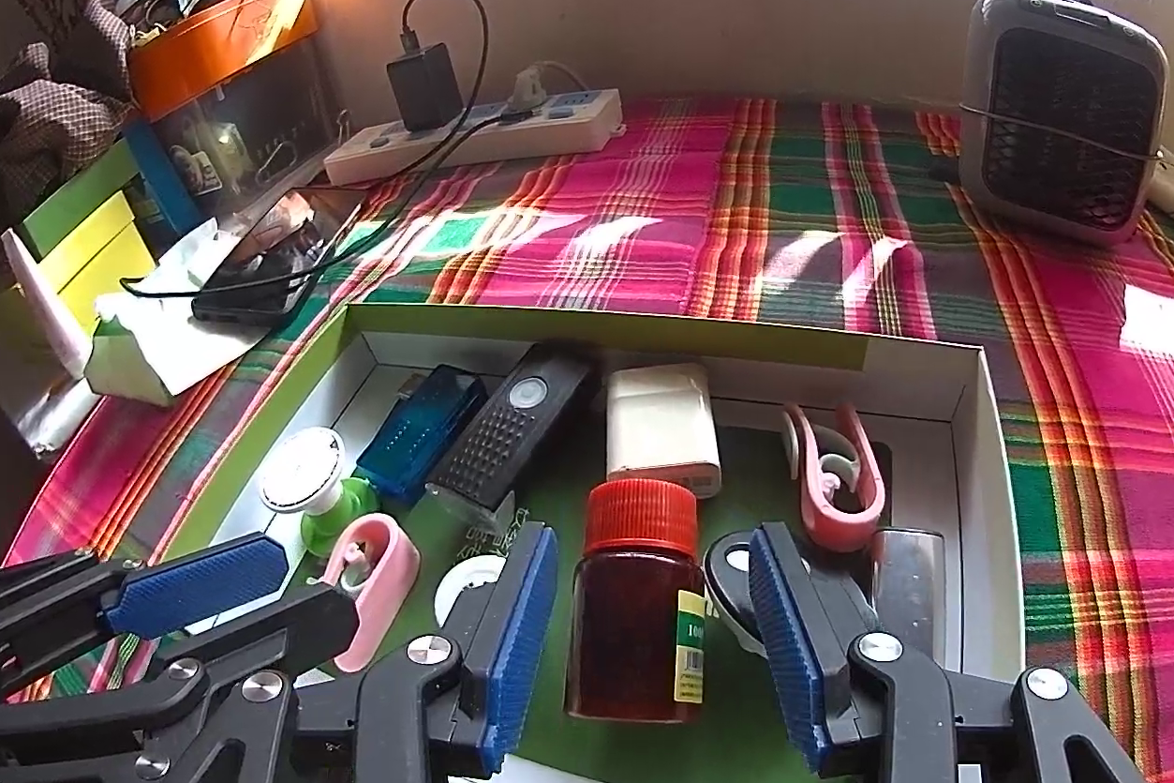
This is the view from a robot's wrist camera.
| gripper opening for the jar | 3.0 cm |
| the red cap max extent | 2.6 cm |
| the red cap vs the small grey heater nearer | the red cap |
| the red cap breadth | 1.6 cm |
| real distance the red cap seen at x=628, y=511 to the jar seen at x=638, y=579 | 1.7 cm |
